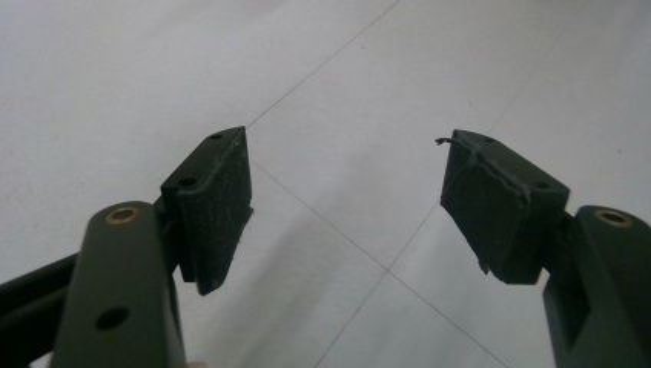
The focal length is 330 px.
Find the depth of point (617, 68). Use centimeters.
About 18.9 centimeters from the camera.
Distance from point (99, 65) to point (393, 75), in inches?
Estimated: 6.3 inches.
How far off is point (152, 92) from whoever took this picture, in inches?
6.7 inches.
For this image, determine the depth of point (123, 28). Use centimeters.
Approximately 19.2 centimeters.
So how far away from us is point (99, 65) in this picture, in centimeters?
17.9 centimeters or so.
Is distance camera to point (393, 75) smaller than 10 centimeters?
no
